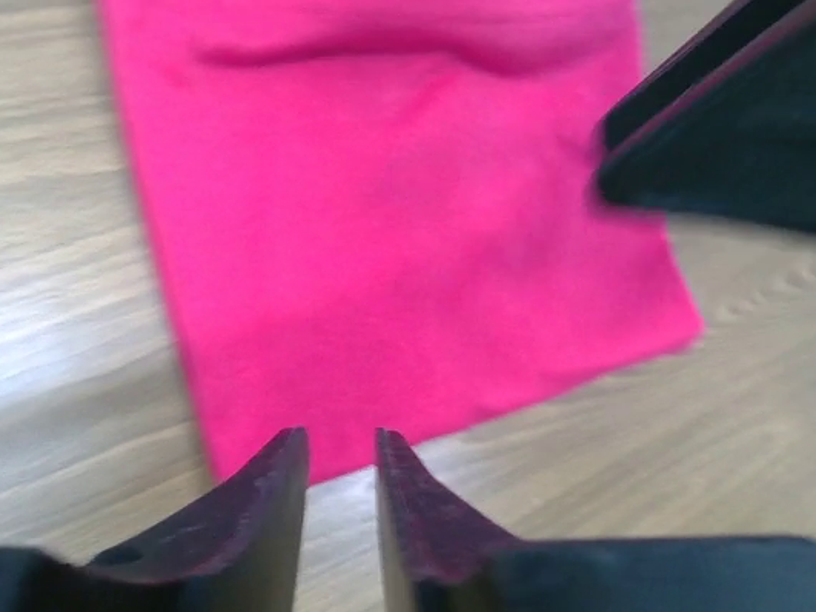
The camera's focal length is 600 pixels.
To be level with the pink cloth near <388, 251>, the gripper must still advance 10.4 cm.
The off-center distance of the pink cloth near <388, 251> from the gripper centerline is 1.6 cm to the right.
